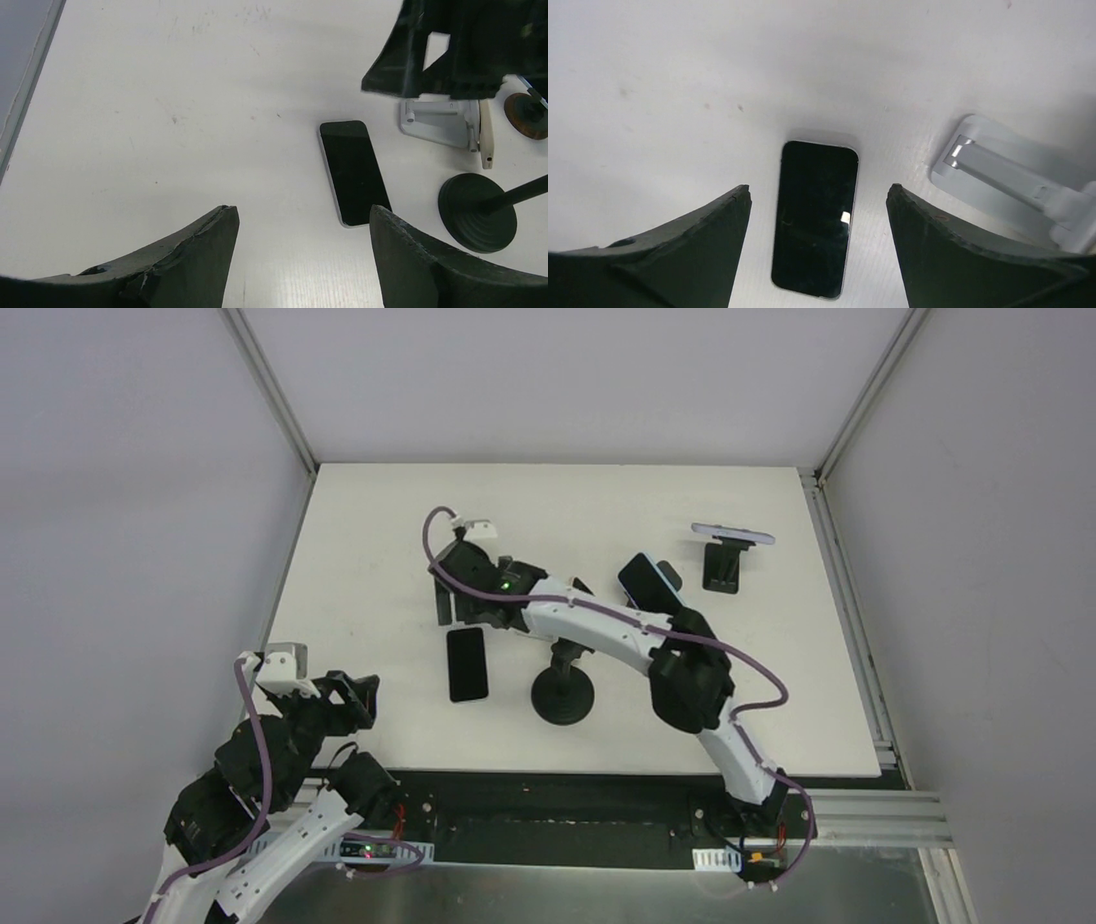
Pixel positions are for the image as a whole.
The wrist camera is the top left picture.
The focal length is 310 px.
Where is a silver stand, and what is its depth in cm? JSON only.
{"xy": [445, 120], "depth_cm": 47.9}
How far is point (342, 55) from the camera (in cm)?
49.6
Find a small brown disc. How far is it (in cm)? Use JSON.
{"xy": [528, 116], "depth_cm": 51.9}
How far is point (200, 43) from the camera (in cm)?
44.6
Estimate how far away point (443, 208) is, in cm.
41.0
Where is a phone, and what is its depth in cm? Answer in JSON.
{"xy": [354, 170], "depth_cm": 40.4}
